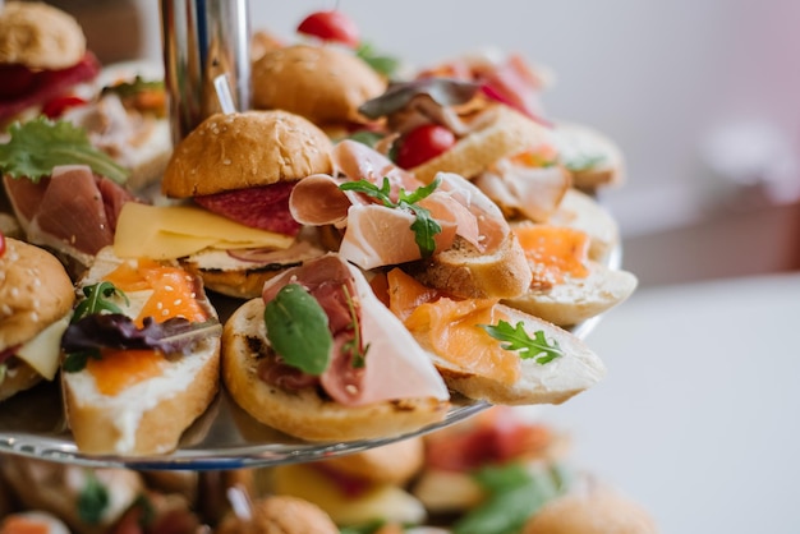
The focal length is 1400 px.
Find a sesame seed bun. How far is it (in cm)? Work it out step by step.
Location: (246, 153)
Edges: (166, 167), (327, 138)
Size in the image = √((327 - 166)² + (167 - 138)²) = 164 px
True size ≈ 6.1 cm
Distance = focal length × true size / size in the image = 1400 × 6.1 / 164 = 52.1 cm
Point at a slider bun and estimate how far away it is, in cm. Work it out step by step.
Location: (307, 401)
Edges: (223, 358), (417, 429)
Size in the image = √((417 - 223)² + (429 - 358)²) = 207 px
True size ≈ 6.7 cm
Distance = focal length × true size / size in the image = 1400 × 6.7 / 207 = 45.3 cm
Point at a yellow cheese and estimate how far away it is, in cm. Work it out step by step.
Location: (183, 233)
Edges: (116, 229), (293, 238)
Size in the image = √((293 - 116)² + (238 - 229)²) = 177 px
True size ≈ 6.6 cm
Distance = focal length × true size / size in the image = 1400 × 6.6 / 177 = 52.2 cm
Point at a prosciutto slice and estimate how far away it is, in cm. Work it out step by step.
Location: (376, 334)
Edges: (304, 265), (413, 397)
Size in the image = √((413 - 304)² + (397 - 265)²) = 171 px
True size ≈ 5.6 cm
Distance = focal length × true size / size in the image = 1400 × 5.6 / 171 = 45.8 cm
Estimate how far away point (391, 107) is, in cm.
59.2
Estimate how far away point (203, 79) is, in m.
0.558
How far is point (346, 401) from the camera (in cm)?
44.9
